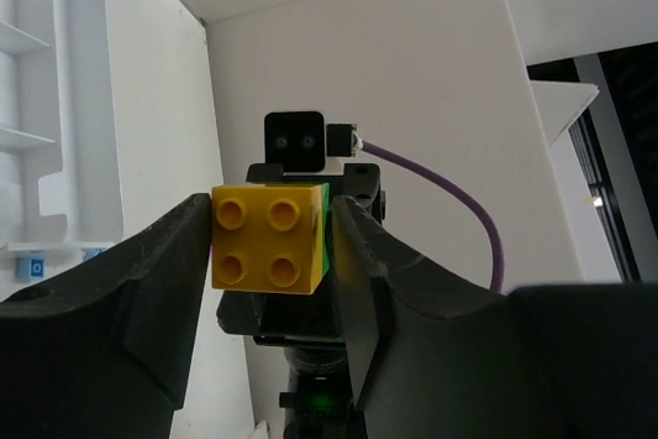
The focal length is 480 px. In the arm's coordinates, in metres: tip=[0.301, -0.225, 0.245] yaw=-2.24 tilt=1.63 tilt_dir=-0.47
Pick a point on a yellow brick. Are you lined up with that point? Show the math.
Yellow brick: at (268, 230)
Where the gripper would land, going straight down: (278, 204)
Gap right in the picture ~ 0.002 m
Gap up in the picture ~ -0.007 m
Picture right, in the arm's axes = (cos(yaw), sin(yaw)) = (cos(-2.24), sin(-2.24)) = (-0.620, -0.784)
Picture up, in the arm's axes = (-sin(yaw), cos(yaw)) = (0.784, -0.620)
Move = gap right * picture right + gap up * picture up = 0.002 * (-0.620, -0.784) + (-0.007) * (0.784, -0.620) = (-0.007, 0.003) m
Goal = tip + move = (0.301, -0.225) + (-0.007, 0.003) = (0.294, -0.222) m
Length of the move = sqrt((-0.007)**2 + 0.003**2) = 0.008 m
Lined up (within 0.02 m)? 0.008 < 0.02, so yes
